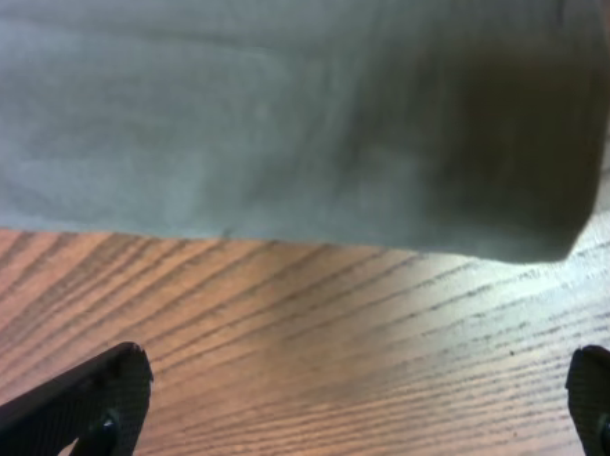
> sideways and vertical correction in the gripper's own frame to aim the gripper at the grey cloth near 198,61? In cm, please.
You'd move 4.3cm left and 5.6cm up.
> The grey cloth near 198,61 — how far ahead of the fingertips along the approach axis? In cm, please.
It's 5.4cm.
